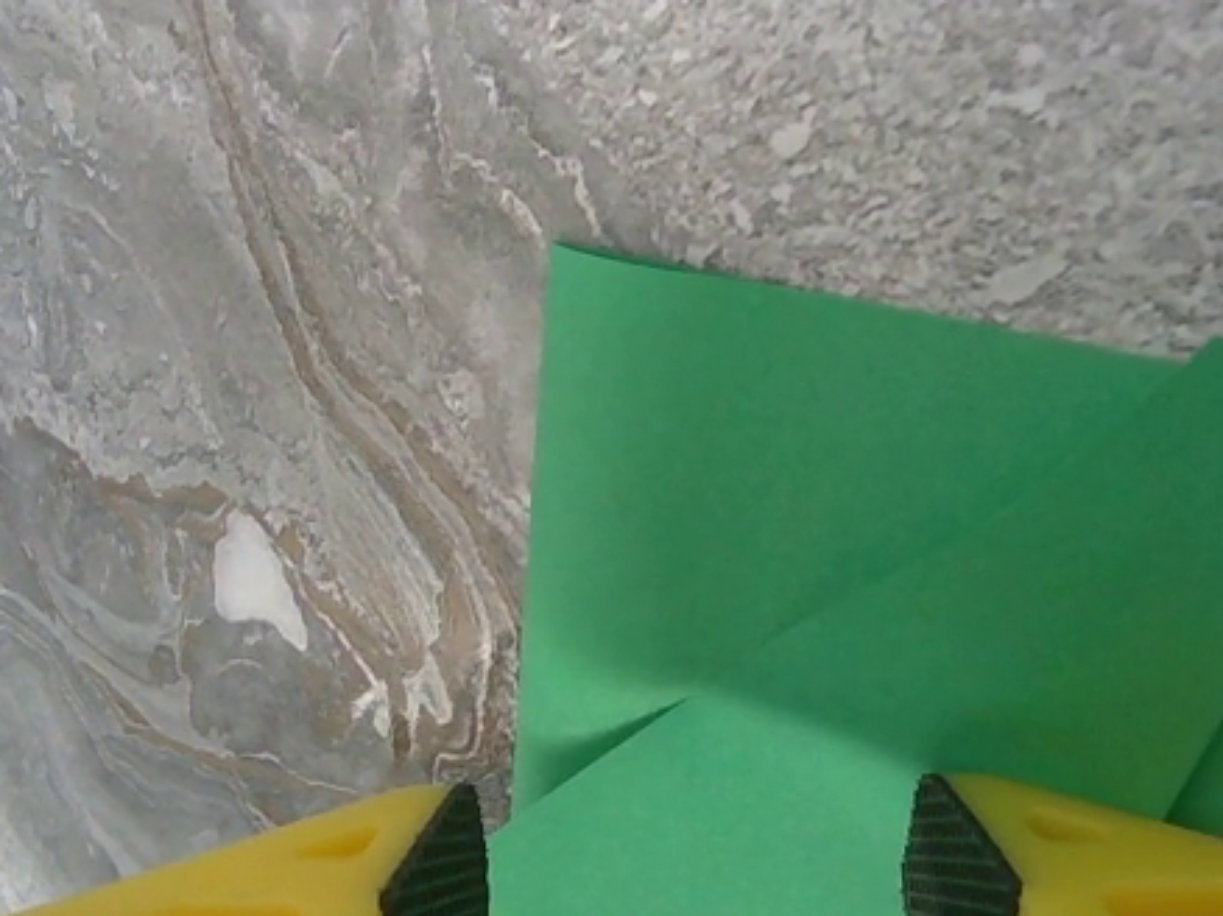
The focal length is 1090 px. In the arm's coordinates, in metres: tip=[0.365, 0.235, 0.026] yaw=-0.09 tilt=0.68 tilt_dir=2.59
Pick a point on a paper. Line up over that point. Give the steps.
Paper: pixel (911, 557)
Where the gripper would land: (762, 785)
Gap right in the image ≈ 0.015 m
Gap up in the image ≈ 0.023 m
Image right, in the arm's axes = (cos(yaw), sin(yaw)) = (cos(-0.09), sin(-0.09)) = (0.996, -0.090)
Image up, in the arm's axes = (-sin(yaw), cos(yaw)) = (0.090, 0.996)
Move = gap right × image right + gap up × image up = 0.015 × (0.996, -0.090) + 0.023 × (0.090, 0.996) = (0.017, 0.022) m
Goal = tip + move = (0.365, 0.235) + (0.017, 0.022) = (0.382, 0.257) m
Length of the move = √(0.017² + 0.022²) = 0.028 m
Lined up before the move (within 0.02 m)? 0.028 ≥ 0.02, so no
